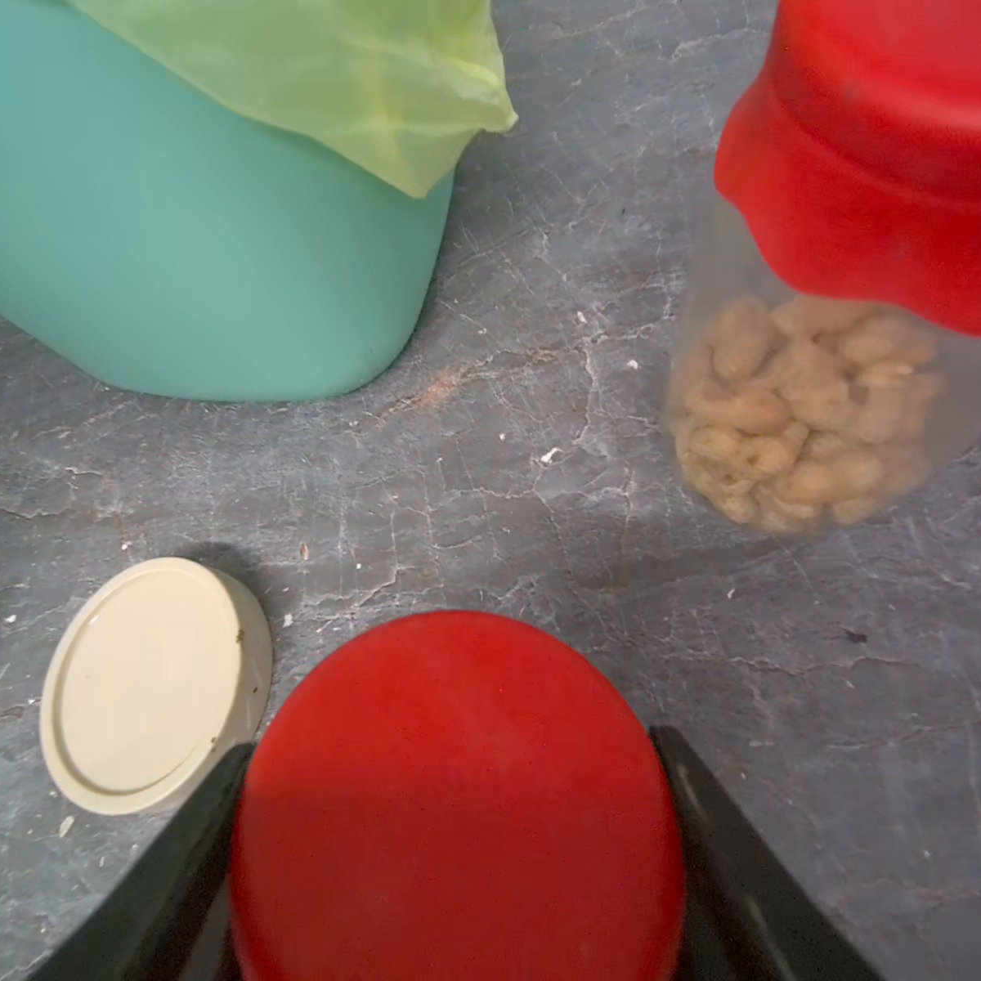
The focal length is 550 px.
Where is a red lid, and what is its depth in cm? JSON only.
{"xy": [456, 819], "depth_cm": 7.5}
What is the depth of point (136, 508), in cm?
24.5
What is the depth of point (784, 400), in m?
0.139
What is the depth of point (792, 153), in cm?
9.0
